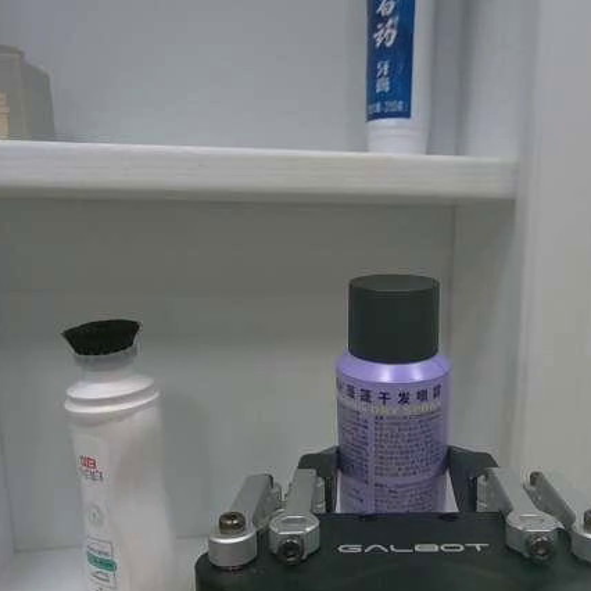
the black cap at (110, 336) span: 2.9 cm
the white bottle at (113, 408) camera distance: 23.6 cm
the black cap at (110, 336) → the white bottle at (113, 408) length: 3.2 cm
